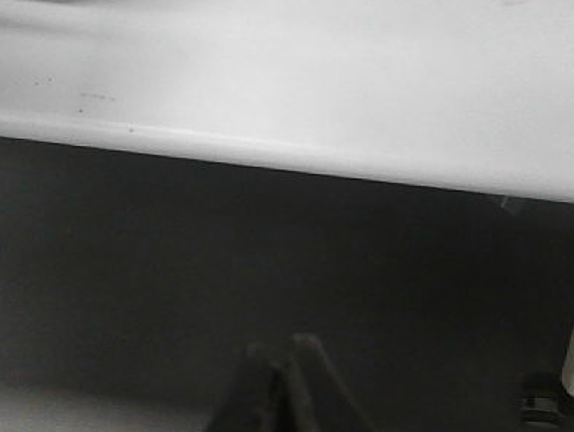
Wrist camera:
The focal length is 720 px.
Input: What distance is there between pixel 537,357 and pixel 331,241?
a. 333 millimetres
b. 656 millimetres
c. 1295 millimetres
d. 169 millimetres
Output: a. 333 millimetres
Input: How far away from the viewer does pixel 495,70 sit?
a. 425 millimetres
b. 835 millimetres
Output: a. 425 millimetres
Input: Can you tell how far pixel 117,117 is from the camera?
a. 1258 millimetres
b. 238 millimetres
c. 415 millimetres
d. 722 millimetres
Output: c. 415 millimetres
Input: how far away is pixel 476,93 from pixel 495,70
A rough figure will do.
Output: 21 millimetres
